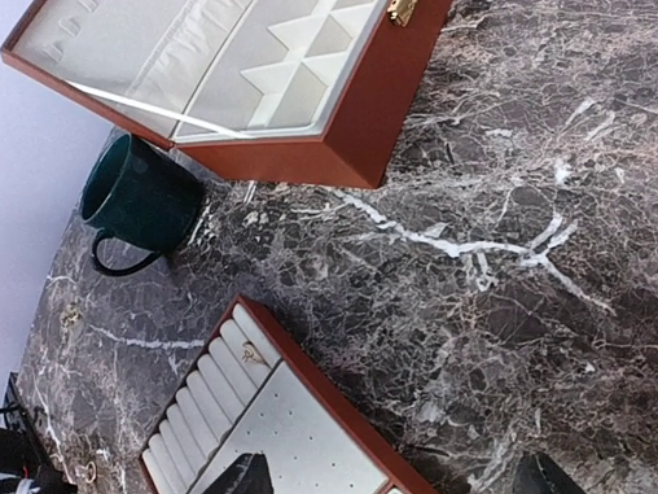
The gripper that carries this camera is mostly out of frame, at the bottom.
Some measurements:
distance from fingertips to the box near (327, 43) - 31.8 centimeters
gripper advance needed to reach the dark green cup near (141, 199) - 24.2 centimeters
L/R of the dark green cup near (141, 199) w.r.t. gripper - Left
